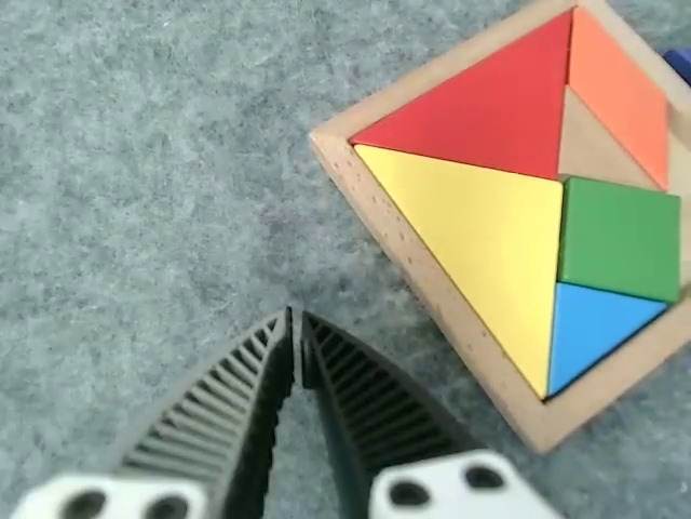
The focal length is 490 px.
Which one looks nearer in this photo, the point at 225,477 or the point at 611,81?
the point at 225,477

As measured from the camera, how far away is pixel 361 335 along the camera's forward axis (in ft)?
0.51

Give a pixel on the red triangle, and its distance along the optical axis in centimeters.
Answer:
(486,103), 16.6 centimeters

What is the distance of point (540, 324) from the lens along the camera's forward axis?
0.478 feet

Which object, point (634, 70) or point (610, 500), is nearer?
point (610, 500)

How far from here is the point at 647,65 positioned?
17.0 centimetres

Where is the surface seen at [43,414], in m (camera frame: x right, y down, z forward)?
(-0.091, 0.047, 0.149)

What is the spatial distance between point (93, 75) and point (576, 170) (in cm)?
17.3

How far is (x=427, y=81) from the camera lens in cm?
16.9

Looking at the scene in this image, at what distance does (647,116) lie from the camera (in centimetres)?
16.5

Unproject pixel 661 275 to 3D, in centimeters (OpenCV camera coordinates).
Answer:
(9.6, 0.5, 14.9)

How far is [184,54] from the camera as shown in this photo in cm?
18.2

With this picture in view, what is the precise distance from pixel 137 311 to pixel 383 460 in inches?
4.20

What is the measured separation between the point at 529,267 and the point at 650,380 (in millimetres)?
50

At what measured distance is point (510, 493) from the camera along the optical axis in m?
0.07

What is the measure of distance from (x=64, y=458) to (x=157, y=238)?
0.07 meters

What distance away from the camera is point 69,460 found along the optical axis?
0.477 ft

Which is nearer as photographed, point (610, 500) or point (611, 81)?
point (610, 500)
